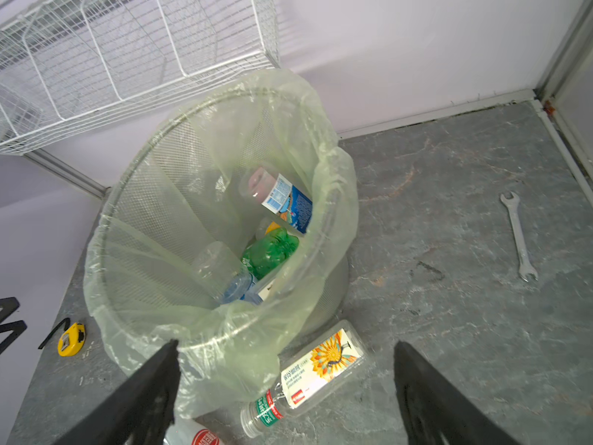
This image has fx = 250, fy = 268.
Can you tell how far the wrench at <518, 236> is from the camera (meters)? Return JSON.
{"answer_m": 0.399}

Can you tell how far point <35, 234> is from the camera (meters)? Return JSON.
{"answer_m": 0.633}

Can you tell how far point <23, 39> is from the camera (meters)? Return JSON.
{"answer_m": 0.384}

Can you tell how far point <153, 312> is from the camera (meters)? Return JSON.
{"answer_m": 0.228}

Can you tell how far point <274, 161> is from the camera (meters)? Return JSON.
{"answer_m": 0.340}

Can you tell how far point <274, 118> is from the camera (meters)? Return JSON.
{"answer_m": 0.267}

